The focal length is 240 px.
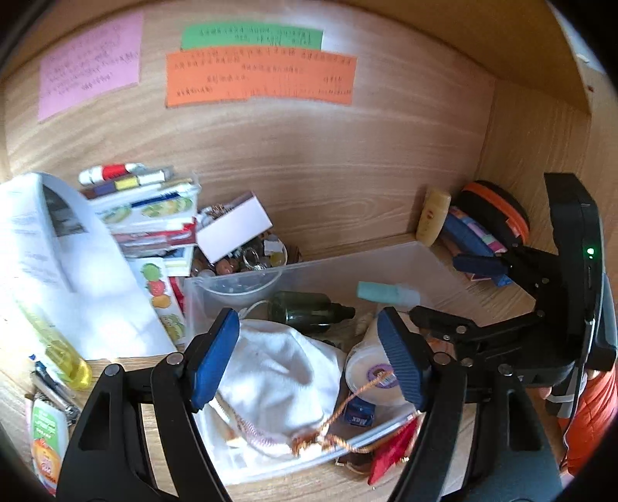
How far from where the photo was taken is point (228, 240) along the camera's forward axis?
216 millimetres

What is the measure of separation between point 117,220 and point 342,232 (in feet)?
0.984

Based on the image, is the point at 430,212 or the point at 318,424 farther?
the point at 430,212

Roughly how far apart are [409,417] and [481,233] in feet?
1.075

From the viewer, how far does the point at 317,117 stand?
0.803ft

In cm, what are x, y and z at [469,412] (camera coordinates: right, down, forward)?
(16.8, 17.1, 16.1)

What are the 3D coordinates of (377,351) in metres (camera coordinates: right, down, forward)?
(0.051, 0.075, 0.159)

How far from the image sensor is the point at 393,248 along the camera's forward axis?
0.826 ft

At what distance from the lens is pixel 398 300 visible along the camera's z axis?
23.1 centimetres

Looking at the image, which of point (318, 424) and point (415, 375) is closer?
point (415, 375)

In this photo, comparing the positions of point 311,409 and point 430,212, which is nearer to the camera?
point 311,409

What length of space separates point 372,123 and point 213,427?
35.0 cm

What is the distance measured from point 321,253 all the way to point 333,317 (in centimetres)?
14.4

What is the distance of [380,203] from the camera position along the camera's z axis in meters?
0.357

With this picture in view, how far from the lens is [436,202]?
0.343 metres

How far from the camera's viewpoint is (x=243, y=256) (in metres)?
0.231

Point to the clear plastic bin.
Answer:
[348,267]

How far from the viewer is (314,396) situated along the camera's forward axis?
0.115 metres
